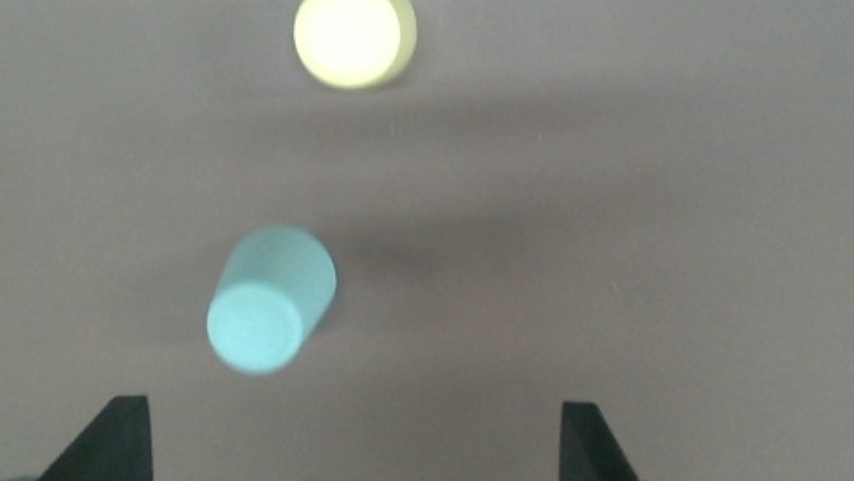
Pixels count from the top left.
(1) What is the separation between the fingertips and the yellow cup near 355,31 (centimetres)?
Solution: ~24.0 cm
